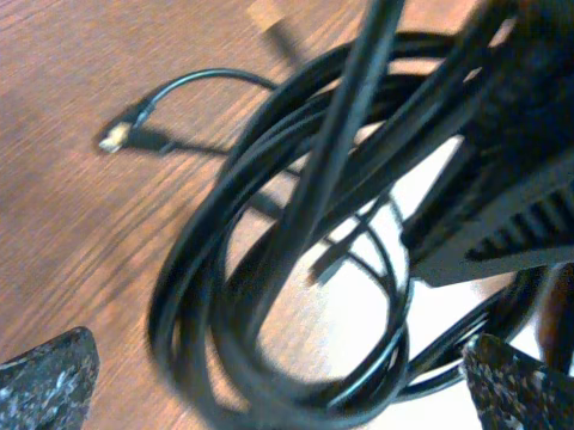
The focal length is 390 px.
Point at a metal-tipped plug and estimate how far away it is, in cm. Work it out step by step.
Location: (114, 142)
Opposite edges: (106, 151), (128, 123)
Apparent size = √((128 - 106)² + (151 - 123)²) = 36 px
Real size ≈ 2.4 cm
Distance from the camera = focal length · real size / apparent size = 390 · 2.4 / 36 = 26.0 cm
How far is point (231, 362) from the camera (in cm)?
10.6
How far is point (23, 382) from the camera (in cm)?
6.7
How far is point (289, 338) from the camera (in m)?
0.263
